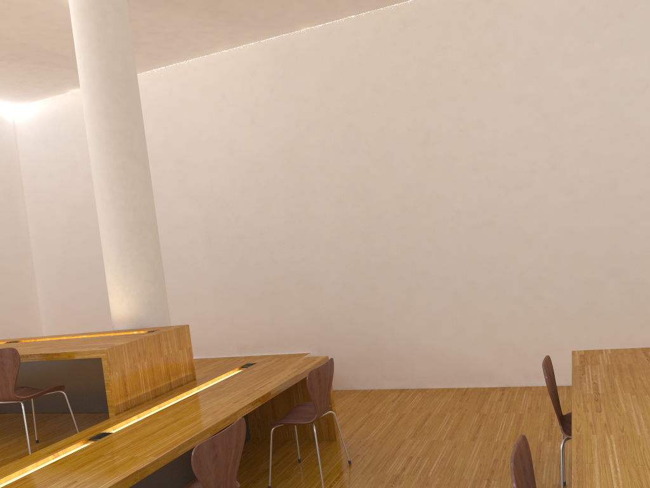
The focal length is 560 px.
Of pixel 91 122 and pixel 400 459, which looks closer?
pixel 400 459

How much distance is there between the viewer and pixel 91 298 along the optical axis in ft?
21.8

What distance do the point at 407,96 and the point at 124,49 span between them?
2.38m

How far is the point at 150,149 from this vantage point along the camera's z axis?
618 centimetres

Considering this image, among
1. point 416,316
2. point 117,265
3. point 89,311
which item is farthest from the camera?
point 89,311

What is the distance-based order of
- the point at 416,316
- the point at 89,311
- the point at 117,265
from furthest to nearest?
the point at 89,311, the point at 416,316, the point at 117,265

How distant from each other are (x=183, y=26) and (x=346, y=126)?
1705 millimetres

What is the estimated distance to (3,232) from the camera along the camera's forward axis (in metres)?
6.70

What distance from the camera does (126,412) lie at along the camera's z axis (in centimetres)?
324

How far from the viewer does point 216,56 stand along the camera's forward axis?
5779 millimetres

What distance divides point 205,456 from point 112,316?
2.33 metres

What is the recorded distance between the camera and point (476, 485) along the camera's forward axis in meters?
3.06

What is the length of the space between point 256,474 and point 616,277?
10.1ft

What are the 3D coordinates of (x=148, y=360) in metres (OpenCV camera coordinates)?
(-1.10, 0.73, 3.51)

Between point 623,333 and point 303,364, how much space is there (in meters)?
2.55

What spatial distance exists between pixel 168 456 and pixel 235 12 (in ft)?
12.5

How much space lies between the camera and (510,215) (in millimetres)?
4708

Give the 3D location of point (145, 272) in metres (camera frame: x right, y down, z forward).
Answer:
(-1.35, 0.21, 4.22)

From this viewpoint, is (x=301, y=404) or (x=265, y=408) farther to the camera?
(x=265, y=408)

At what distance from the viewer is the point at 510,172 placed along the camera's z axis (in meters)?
4.69

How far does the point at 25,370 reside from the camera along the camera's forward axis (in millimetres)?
4552

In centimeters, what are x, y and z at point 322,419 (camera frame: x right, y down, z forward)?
(-2, 126, 407)
